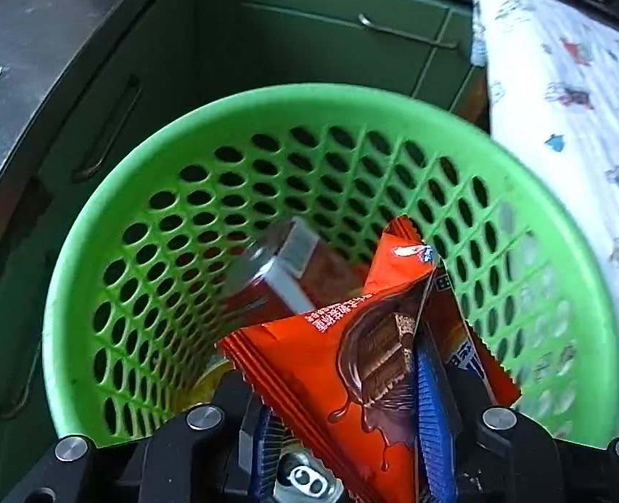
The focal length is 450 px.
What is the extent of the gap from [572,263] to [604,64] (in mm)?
276

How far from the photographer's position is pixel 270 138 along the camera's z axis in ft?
0.834

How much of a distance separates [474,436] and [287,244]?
0.646ft

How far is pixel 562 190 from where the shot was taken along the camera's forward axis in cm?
26.3

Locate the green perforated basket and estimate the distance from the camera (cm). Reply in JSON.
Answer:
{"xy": [92, 274], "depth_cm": 18.2}

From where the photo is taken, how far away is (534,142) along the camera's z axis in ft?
0.960

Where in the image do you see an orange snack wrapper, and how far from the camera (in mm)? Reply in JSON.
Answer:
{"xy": [368, 390], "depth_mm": 92}

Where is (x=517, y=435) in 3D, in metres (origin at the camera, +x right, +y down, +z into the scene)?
(0.037, 0.035, 0.071)

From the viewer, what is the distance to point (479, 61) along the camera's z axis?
0.478 m

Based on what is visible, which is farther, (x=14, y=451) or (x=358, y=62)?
(x=358, y=62)

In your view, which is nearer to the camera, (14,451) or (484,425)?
(484,425)

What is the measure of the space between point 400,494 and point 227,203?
8.52 inches

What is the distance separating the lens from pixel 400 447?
9.0 centimetres

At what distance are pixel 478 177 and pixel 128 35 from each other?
321 mm

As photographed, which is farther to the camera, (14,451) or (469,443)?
(14,451)

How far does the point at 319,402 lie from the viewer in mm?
89

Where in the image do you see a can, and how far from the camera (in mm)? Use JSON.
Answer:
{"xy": [306, 485], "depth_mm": 260}

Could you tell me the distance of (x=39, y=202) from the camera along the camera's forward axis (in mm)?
275

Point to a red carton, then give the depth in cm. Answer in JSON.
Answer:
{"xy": [288, 271], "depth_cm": 25.7}

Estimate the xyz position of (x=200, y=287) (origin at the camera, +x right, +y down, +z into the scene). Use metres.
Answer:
(-0.078, 0.026, 0.314)

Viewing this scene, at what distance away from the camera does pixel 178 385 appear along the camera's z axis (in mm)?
297
